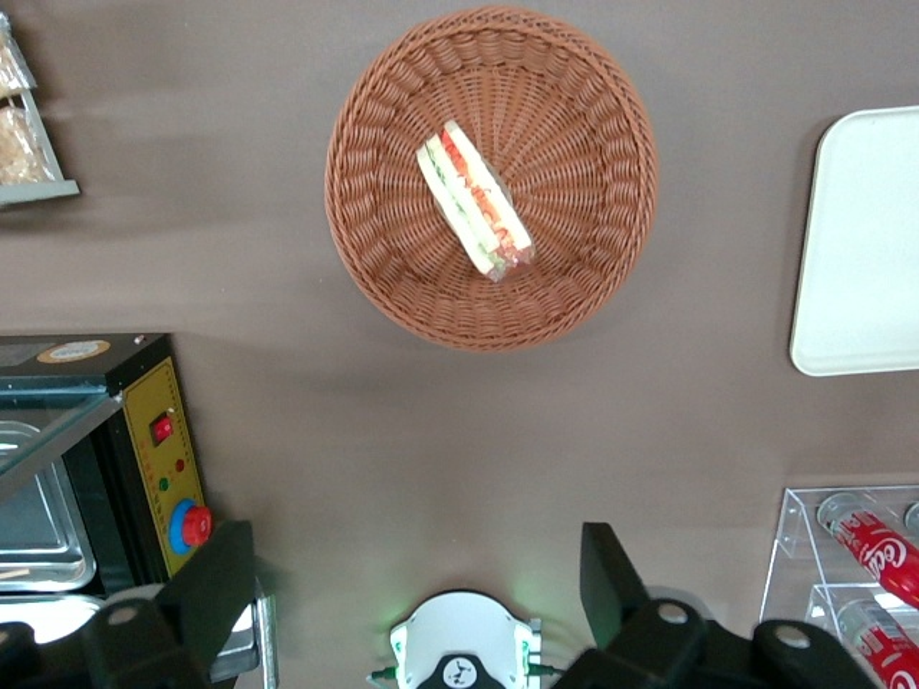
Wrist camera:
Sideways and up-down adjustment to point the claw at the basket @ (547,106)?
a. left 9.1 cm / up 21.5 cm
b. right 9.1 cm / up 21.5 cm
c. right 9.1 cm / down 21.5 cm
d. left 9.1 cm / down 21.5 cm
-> b. right 9.1 cm / up 21.5 cm
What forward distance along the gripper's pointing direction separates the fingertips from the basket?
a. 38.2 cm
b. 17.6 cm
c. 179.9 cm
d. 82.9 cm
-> a. 38.2 cm
